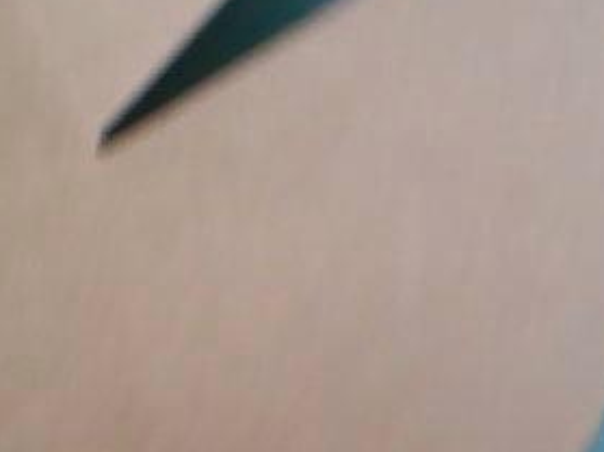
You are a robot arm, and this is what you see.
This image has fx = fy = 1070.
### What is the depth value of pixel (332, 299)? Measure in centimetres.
It's roughly 21.7 cm from the lens.

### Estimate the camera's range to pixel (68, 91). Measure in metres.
It's roughly 0.228 m from the lens.

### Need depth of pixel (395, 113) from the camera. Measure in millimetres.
That's 234 mm.

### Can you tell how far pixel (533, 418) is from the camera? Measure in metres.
0.212 m or so.

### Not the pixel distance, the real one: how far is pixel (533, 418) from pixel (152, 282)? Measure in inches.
That's roughly 3.1 in.

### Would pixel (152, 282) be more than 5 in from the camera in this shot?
Yes

